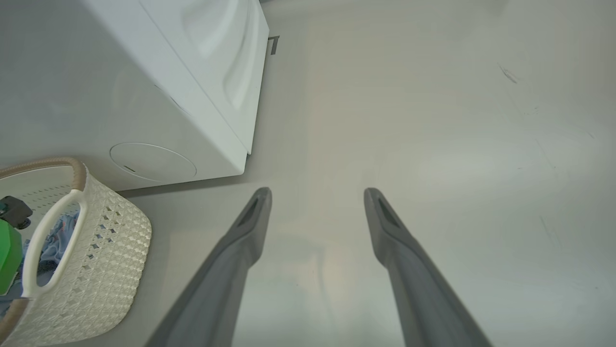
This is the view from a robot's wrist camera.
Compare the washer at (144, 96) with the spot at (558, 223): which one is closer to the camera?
The washer at (144, 96).
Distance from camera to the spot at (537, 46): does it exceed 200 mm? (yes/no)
Yes.
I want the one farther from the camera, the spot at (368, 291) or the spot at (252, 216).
The spot at (368, 291).
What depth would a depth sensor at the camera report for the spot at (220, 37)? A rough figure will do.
356 mm.
